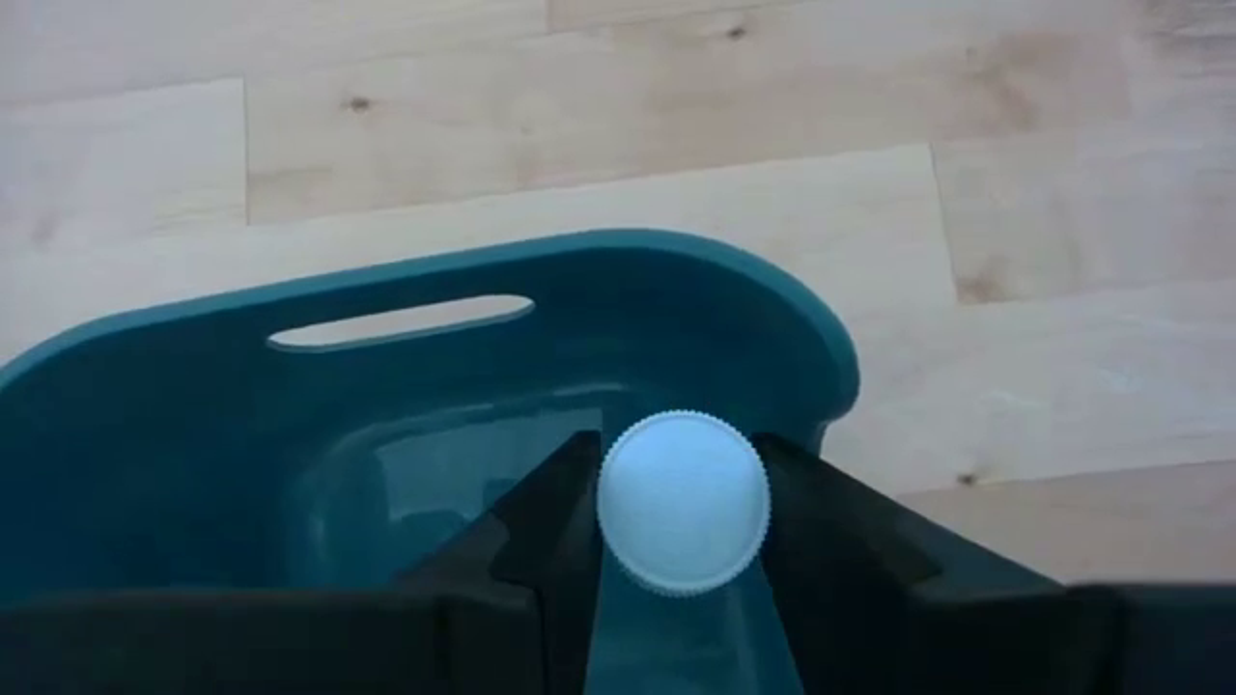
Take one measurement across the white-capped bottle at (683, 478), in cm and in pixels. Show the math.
True size ≈ 2.8 cm
Endpoints: (683, 410), (683, 595)
Size in pixels = 595 - 410 = 185 px
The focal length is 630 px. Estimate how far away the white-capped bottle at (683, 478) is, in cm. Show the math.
Distance = focal length × true size / size in pixels = 630 × 2.8 / 185 = 9.5 cm
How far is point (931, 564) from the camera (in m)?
0.061
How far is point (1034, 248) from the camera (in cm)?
16.8
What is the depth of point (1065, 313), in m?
0.166
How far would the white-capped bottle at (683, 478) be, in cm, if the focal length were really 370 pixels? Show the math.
Distance = focal length × true size / size in pixels = 370 × 2.8 / 185 = 5.6 cm
